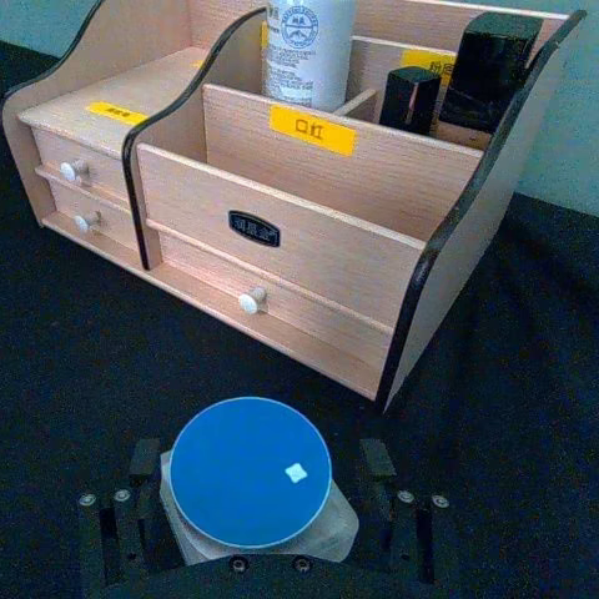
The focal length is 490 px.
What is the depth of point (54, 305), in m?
0.304
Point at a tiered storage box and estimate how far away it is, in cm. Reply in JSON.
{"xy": [315, 238], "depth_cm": 21.9}
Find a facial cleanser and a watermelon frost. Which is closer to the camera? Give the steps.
Facial cleanser: at (308, 43), depth ≈ 23.9 cm
Watermelon frost: at (251, 472), depth ≈ 15.9 cm
Compare the depths: 15.9 < 23.9
Closer to the camera: watermelon frost
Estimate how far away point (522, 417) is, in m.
0.234
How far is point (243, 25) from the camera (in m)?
0.291
